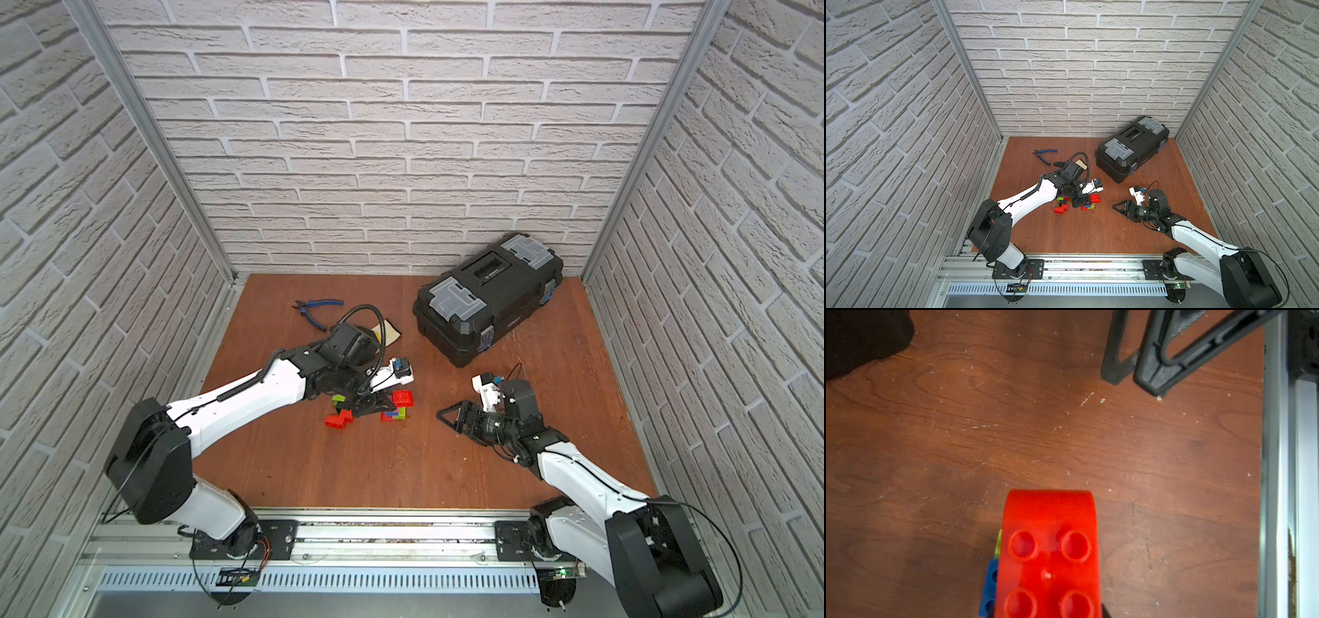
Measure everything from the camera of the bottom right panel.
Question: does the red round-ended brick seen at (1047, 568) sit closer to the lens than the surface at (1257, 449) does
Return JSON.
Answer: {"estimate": true}

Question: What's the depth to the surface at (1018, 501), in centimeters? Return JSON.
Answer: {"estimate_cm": 7.9}

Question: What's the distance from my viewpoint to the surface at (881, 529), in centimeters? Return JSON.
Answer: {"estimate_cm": 19.3}

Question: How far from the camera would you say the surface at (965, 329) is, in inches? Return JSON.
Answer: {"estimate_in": 9.4}

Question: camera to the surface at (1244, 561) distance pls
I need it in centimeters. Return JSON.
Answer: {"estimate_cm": 23.3}

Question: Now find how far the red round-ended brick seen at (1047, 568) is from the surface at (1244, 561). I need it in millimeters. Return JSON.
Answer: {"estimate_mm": 231}

